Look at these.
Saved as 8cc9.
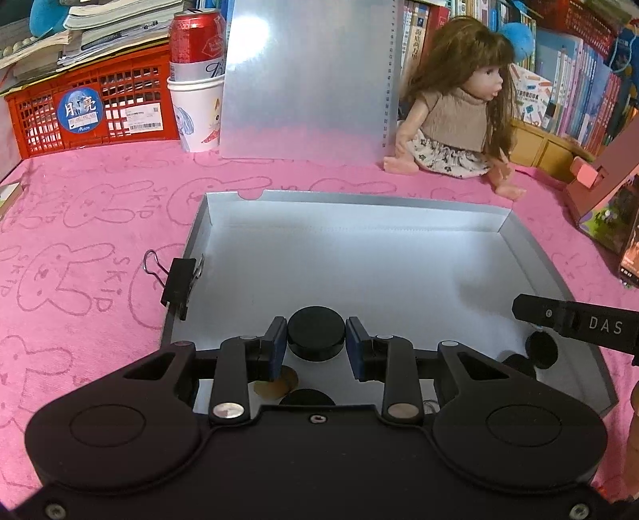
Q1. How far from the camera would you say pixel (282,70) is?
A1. 31.1cm

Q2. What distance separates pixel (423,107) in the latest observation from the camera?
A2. 34.6cm

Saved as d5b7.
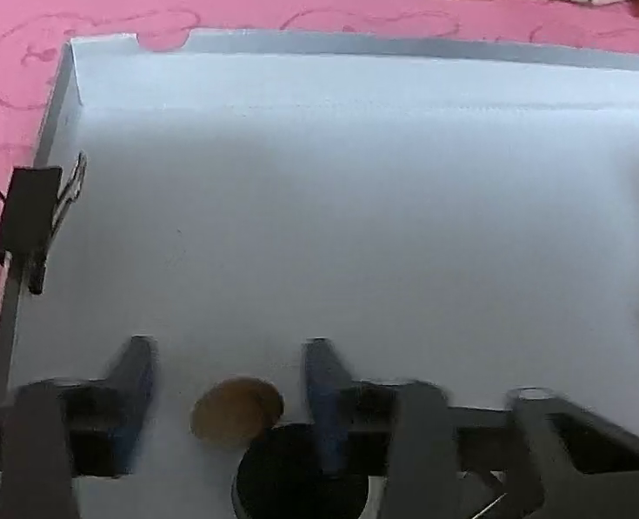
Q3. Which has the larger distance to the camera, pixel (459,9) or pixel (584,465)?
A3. pixel (459,9)

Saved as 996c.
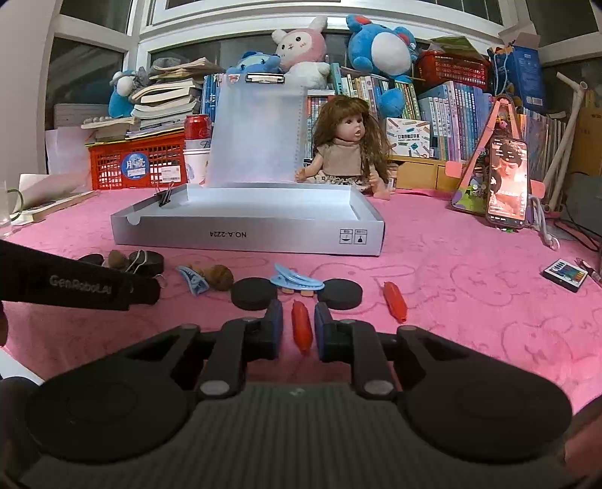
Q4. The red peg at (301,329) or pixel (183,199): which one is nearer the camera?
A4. the red peg at (301,329)

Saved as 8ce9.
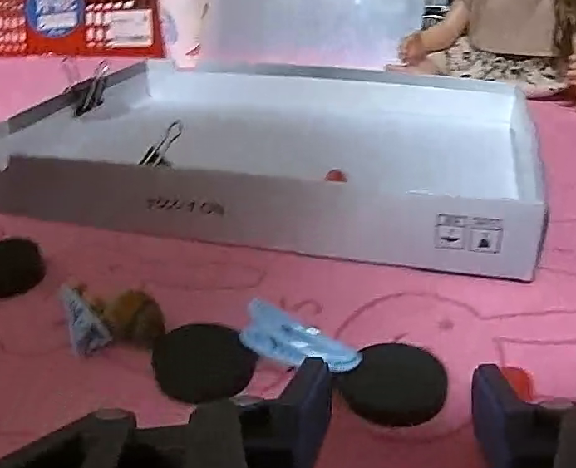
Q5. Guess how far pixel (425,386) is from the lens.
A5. 18.0cm

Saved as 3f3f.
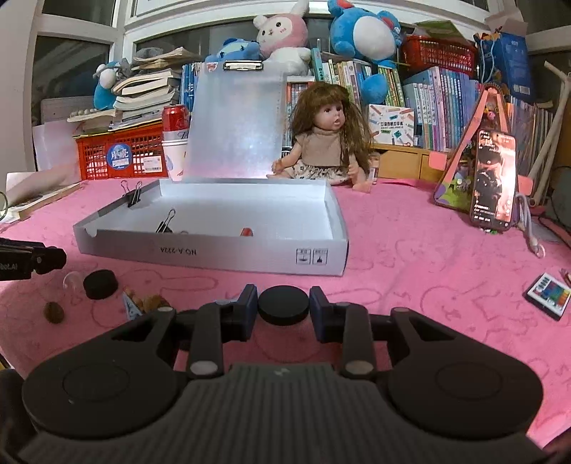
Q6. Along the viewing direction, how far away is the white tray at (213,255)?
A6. 22.9cm

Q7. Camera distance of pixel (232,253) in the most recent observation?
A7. 22.7cm

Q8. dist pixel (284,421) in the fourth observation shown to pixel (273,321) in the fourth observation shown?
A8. 10.4cm

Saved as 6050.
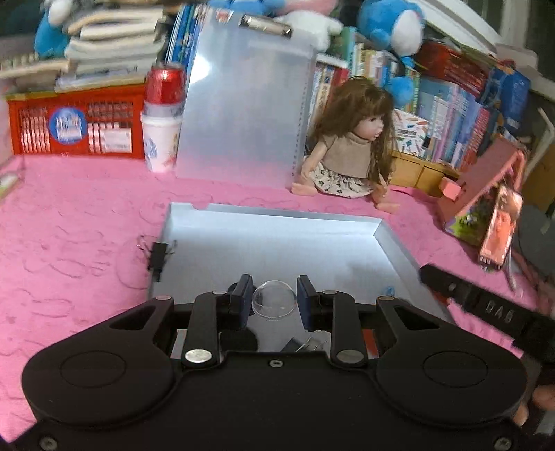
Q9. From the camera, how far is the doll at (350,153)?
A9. 45.6cm

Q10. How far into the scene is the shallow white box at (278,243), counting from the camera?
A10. 31.6cm

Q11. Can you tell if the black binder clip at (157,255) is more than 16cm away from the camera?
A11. yes

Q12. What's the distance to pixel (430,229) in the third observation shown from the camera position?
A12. 36.9cm

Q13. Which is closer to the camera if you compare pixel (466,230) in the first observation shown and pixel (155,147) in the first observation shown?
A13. pixel (466,230) in the first observation shown

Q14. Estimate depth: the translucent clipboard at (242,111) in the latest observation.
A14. 41.6cm

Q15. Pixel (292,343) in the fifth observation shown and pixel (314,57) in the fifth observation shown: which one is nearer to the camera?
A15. pixel (292,343) in the fifth observation shown

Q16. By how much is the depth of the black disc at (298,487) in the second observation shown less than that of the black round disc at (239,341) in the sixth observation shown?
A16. 3.8cm

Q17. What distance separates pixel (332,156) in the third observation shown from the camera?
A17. 59.9cm

